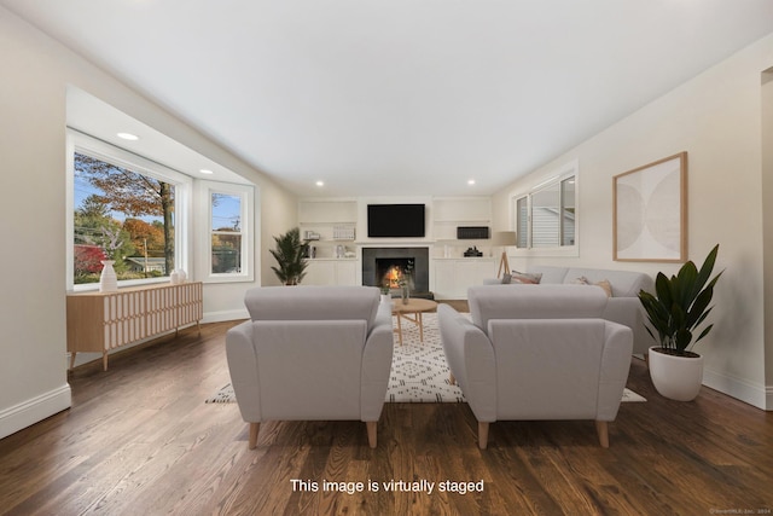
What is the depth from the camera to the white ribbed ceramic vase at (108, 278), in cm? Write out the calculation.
Edge pixels: (108, 259), (108, 292)
Real span across the line of sight ~ 32.4 cm
Apparent span = 292 - 259 = 33 px
Focal length ~ 300 px
Distance = focal length * real span / apparent span = 300 * 32.4 / 33 = 294.5 cm
